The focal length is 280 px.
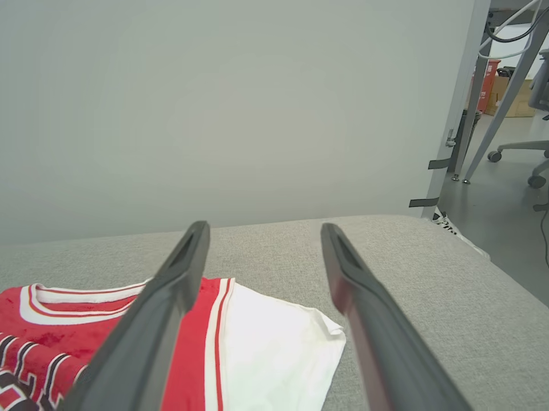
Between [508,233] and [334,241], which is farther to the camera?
[508,233]

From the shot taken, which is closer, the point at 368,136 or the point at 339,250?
the point at 339,250

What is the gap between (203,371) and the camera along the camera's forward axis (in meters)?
0.214

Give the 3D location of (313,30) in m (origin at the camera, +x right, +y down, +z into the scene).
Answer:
(0.062, -0.281, 0.452)

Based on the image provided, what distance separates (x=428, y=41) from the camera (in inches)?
18.65

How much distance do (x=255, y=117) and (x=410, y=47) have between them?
28.2 cm

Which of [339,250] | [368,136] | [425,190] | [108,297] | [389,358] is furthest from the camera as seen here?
[425,190]

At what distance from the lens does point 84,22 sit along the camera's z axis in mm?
420

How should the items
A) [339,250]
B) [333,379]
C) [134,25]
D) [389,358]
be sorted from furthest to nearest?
1. [134,25]
2. [333,379]
3. [339,250]
4. [389,358]

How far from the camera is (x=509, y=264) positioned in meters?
0.897

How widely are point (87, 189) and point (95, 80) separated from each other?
8.79 inches

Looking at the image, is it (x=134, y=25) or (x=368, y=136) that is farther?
(x=368, y=136)

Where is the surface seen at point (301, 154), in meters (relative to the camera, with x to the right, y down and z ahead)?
(0.052, -0.098, 0.553)

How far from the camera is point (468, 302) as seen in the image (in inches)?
11.63

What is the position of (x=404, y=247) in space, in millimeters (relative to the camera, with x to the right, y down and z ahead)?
(168, 55, 379)

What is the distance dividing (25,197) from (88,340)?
0.521 meters

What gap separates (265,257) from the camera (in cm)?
34.8

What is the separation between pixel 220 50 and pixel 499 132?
232.1 cm

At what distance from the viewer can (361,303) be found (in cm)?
7.7

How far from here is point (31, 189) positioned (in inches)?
21.70

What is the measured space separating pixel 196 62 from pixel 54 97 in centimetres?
26.8

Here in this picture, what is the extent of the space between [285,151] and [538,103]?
57.94 inches

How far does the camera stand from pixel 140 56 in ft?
1.474
